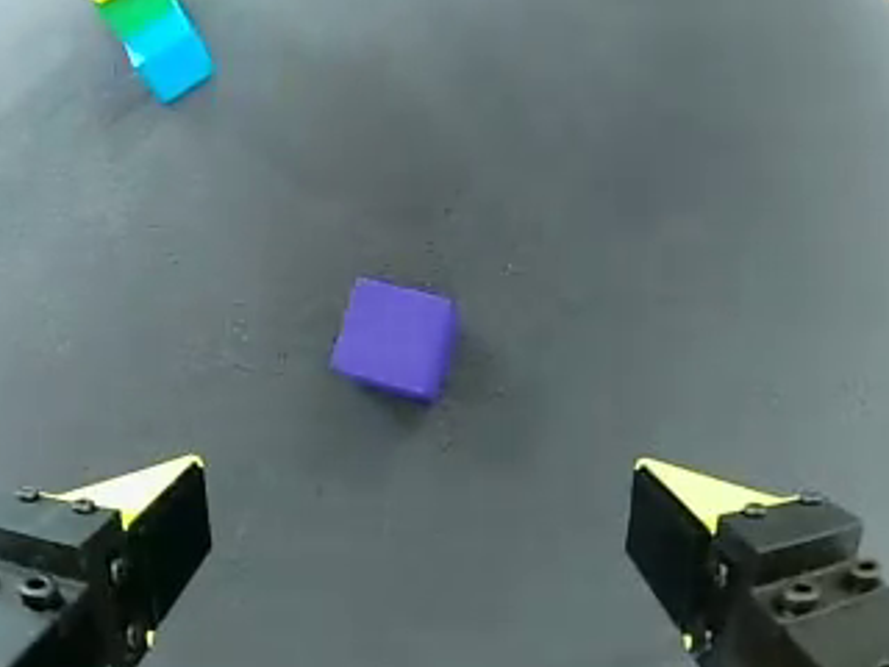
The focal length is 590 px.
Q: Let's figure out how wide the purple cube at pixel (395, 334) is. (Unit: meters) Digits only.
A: 0.034
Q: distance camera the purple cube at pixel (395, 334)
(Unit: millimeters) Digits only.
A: 173
